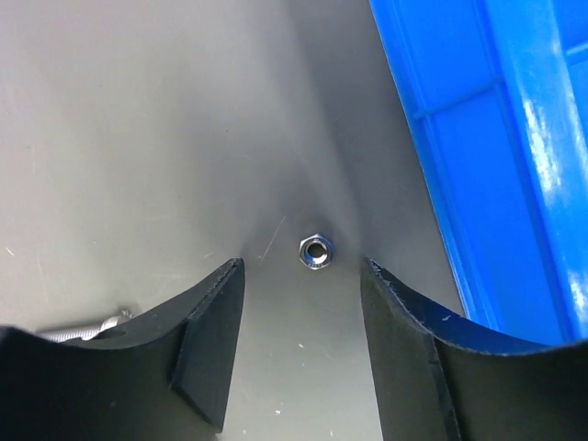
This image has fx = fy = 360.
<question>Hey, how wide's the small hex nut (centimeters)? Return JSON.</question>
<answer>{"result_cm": 1.5}</answer>
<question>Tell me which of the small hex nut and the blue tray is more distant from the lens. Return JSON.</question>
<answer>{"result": "small hex nut"}</answer>
